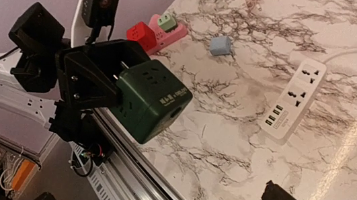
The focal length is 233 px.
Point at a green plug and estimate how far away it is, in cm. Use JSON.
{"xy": [149, 98], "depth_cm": 19.7}
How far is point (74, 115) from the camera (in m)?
0.548
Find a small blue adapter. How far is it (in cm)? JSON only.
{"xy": [220, 45], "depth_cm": 50.4}
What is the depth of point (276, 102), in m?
0.354
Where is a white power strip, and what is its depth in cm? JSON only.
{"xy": [294, 98], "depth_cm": 33.6}
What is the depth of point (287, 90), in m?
0.351
